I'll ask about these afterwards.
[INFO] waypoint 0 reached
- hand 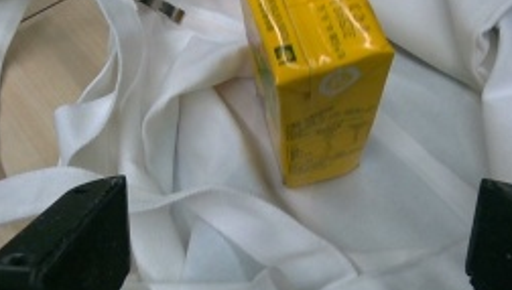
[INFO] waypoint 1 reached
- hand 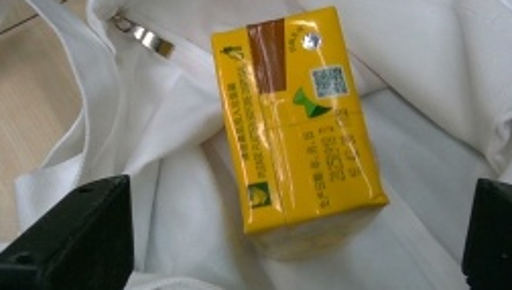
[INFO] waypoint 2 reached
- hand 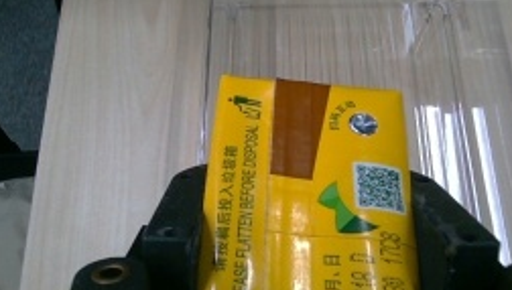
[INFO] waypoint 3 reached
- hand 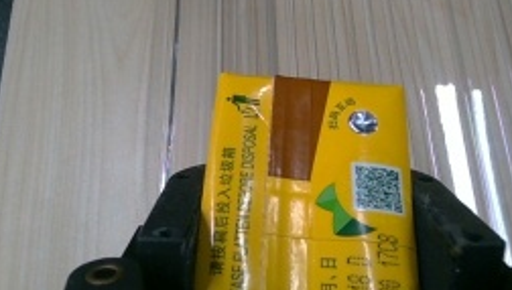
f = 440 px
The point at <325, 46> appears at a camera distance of 23 centimetres.
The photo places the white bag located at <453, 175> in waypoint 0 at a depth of 24 centimetres.
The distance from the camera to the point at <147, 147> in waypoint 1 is 20 centimetres.
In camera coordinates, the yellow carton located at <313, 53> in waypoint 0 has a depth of 14 centimetres.
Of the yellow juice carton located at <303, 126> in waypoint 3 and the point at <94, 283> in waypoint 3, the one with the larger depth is the yellow juice carton located at <303, 126> in waypoint 3.
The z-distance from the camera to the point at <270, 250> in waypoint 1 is 18 centimetres.
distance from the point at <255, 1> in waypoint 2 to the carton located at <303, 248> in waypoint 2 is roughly 28 centimetres
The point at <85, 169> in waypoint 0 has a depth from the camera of 20 centimetres.
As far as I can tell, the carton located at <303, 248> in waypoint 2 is 8 centimetres from the camera.
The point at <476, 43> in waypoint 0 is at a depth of 22 centimetres.
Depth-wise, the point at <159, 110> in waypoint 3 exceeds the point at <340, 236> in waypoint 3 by 15 centimetres.
